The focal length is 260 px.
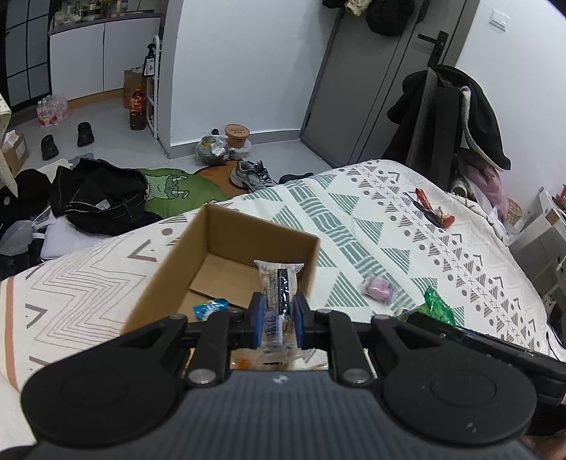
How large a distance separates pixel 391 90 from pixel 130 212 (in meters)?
1.356

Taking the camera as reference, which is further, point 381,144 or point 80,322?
point 381,144

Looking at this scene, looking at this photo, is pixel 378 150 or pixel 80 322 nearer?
pixel 80 322

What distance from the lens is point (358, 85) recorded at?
1.304m

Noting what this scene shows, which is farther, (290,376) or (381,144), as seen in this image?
(381,144)

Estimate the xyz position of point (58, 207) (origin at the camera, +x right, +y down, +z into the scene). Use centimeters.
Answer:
(-80.4, -10.1, 70.4)

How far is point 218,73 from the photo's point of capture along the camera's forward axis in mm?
1134

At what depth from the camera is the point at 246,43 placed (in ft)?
3.541

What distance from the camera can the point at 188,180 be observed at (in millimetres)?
1216

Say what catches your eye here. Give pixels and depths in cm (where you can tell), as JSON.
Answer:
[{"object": "bed", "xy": [354, 226], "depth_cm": 51.2}, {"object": "clear-wrapped bar", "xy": [279, 287]}]

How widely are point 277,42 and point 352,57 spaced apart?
44.6 centimetres

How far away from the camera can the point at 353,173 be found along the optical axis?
65.0cm

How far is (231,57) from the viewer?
1100mm

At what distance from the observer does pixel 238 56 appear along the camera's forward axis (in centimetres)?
111.8

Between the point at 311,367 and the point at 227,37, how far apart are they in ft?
4.490

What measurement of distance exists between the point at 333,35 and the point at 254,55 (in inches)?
22.22

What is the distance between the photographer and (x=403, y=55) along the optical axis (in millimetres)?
1005

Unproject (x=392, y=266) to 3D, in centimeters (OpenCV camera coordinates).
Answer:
(21.2, 5.9, 46.1)
